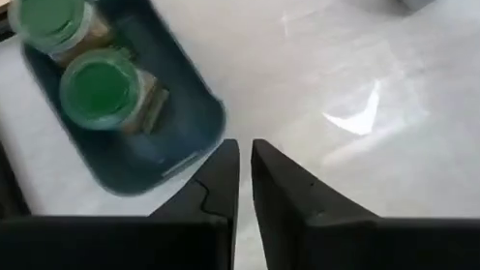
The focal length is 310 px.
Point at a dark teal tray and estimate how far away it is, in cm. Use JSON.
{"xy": [133, 161], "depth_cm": 27.2}
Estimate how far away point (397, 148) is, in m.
0.276
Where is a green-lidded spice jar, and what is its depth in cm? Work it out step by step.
Location: (57, 23)
Edge pixels: (27, 43), (85, 0)
Span in pixels = sqrt((85 - 27)**2 + (43 - 0)**2) = 72 px
Real span ~ 4.1 cm
Depth = focal length * real span / span in pixels = 310 * 4.1 / 72 = 17.7 cm
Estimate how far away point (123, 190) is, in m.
0.227
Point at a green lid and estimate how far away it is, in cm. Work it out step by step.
Location: (101, 86)
Edge pixels: (100, 49), (100, 129)
Span in pixels = 129 - 49 = 80 px
Real span ~ 4.5 cm
Depth = focal length * real span / span in pixels = 310 * 4.5 / 80 = 17.4 cm
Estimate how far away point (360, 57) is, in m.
0.284
